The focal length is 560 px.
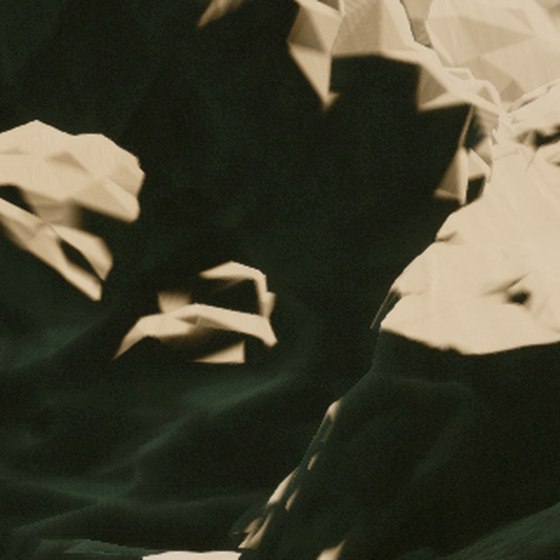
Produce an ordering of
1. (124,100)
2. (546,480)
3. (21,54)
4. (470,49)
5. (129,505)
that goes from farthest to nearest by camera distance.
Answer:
(470,49)
(129,505)
(21,54)
(124,100)
(546,480)

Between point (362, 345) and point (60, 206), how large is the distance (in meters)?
8.08

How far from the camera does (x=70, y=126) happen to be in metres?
12.4

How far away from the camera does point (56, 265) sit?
990cm

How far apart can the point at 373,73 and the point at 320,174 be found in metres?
2.41

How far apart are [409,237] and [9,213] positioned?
8466 millimetres

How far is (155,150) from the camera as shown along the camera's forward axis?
11740 millimetres

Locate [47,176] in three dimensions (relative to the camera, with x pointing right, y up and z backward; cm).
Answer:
(-411, 185, -954)

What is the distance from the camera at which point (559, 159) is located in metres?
13.9

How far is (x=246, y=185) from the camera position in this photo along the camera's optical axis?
12418 millimetres

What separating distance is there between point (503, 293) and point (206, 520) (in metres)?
11.0

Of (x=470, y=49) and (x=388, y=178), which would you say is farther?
(x=470, y=49)

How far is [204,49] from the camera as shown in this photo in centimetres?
1158

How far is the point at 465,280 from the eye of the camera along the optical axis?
9.88 meters

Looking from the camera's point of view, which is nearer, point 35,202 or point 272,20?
point 35,202

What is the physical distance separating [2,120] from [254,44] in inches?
241

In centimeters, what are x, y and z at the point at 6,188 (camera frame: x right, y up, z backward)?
(-459, 154, -900)

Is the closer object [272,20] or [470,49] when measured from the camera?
[272,20]

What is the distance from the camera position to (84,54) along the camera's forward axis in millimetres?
11796

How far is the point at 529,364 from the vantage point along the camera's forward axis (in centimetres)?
791

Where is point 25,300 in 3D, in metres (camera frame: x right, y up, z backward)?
(-4.83, -0.35, -10.31)

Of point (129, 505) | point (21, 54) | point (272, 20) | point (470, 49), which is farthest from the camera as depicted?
point (470, 49)

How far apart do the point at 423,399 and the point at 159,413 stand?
19.6 feet
